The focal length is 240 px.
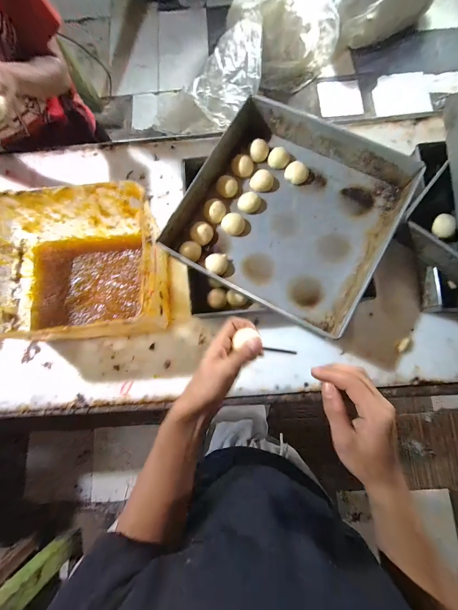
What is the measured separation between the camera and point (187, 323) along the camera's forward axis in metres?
0.606

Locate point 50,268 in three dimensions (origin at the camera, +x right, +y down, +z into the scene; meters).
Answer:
(-0.453, -0.091, 0.629)

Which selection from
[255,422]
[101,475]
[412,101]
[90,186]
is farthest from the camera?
[412,101]

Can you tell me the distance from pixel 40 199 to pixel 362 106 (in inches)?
90.06

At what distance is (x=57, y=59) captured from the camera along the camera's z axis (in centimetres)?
62.9

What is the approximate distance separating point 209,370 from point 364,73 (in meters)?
2.639

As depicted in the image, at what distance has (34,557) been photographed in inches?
43.92

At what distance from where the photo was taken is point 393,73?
181.6cm

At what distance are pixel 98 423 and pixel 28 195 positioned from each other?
4.676 feet

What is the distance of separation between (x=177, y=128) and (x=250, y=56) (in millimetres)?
650

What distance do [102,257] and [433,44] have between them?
274.5 cm

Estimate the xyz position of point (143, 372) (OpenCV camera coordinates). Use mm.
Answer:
(-208, 167, 589)

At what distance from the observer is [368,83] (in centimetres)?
184.4

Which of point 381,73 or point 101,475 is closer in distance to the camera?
point 101,475

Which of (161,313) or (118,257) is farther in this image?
(118,257)

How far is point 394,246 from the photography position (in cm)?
54.0

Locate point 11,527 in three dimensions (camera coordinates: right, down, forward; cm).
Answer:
(-128.5, 132.1, 141.2)

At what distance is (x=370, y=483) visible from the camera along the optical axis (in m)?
0.271

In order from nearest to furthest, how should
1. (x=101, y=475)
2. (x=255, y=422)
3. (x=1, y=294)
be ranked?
(x=1, y=294) < (x=255, y=422) < (x=101, y=475)

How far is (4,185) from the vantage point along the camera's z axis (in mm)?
760

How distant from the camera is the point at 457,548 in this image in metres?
1.193

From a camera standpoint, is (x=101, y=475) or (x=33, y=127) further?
(x=101, y=475)

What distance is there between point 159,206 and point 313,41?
2.168 meters
